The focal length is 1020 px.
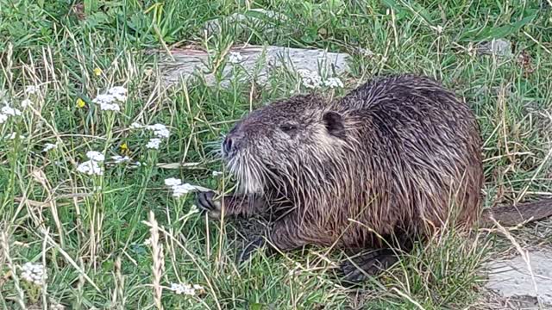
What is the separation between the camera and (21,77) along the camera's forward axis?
13.1 feet

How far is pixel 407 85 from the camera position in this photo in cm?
352

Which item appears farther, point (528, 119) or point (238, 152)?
point (528, 119)

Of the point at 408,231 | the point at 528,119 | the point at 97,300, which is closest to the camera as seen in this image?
the point at 97,300

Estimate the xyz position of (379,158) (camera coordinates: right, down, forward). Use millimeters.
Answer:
(337, 13, 3316)

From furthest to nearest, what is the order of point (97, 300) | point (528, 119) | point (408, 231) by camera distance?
point (528, 119) > point (408, 231) > point (97, 300)

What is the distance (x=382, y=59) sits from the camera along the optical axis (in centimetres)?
425

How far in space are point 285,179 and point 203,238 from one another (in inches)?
12.7

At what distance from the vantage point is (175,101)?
3.83m

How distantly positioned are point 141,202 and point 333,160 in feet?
2.09

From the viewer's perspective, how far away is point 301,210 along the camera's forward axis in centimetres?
326

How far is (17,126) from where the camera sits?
2.91m

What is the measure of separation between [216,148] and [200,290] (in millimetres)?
911

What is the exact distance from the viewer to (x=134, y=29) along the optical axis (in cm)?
441

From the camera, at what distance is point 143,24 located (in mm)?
4402

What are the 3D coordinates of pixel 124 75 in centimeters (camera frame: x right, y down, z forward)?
(-59, -31, 398)

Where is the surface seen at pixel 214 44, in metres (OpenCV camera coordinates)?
(-0.27, -0.48, 4.41)

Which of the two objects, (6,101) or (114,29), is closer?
(6,101)

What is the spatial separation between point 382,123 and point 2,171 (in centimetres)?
124

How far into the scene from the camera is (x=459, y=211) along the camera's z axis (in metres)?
3.27

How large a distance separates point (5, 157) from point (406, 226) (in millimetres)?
1342

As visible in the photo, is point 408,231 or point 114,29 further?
point 114,29

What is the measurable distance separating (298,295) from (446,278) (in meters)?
0.47
